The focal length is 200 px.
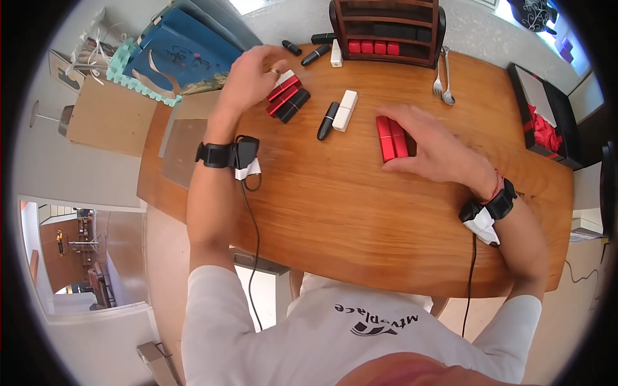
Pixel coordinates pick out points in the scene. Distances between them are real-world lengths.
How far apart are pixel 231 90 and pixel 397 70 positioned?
304 mm

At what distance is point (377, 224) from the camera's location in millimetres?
299

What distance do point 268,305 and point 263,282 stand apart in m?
0.088

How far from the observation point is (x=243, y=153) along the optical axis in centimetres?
27.7

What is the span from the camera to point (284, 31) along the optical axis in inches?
13.72

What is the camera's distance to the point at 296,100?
0.347 m

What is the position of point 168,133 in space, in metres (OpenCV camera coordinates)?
(-0.457, -0.184, 0.467)

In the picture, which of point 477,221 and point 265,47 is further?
point 265,47

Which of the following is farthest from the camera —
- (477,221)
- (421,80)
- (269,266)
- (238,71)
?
(269,266)

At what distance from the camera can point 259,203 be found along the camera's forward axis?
0.368m

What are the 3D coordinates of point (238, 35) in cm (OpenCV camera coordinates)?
(-17.7, -36.2, 32.0)

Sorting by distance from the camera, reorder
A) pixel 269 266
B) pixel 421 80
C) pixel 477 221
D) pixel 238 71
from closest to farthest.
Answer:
1. pixel 477 221
2. pixel 238 71
3. pixel 421 80
4. pixel 269 266

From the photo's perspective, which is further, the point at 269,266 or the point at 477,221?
the point at 269,266

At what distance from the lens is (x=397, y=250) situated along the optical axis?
0.927ft

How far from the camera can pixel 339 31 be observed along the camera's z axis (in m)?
0.254

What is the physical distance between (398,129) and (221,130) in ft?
0.871

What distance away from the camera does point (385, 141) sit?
0.288 m

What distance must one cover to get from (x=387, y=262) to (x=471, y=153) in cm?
20.9

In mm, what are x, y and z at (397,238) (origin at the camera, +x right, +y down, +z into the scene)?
(127, 72, 286)

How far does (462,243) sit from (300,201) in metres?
0.291

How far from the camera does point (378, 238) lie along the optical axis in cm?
29.5

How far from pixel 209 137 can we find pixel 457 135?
398 millimetres

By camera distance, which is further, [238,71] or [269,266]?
[269,266]
